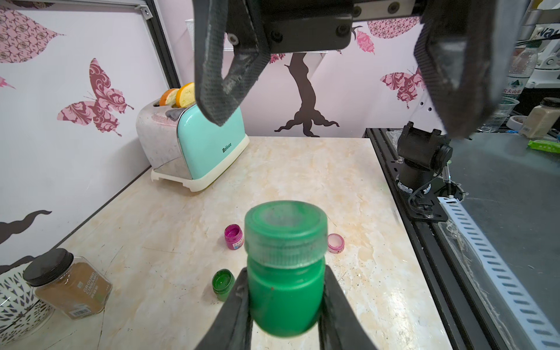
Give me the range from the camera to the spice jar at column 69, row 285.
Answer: 26.3 centimeters
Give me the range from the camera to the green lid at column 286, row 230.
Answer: 7.0 centimeters
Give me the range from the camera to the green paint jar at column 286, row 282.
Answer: 6.8 centimeters
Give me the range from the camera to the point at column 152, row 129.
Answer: 45.9 centimeters
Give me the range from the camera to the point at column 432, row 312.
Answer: 27.6 centimeters
